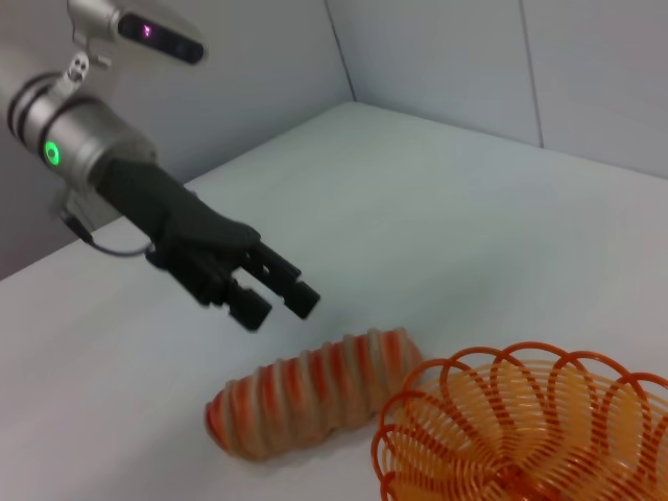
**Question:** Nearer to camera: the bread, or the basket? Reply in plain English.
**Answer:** the basket

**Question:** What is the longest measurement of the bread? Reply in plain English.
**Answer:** 14.2cm end to end.

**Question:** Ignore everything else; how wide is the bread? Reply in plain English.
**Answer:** 5.4cm

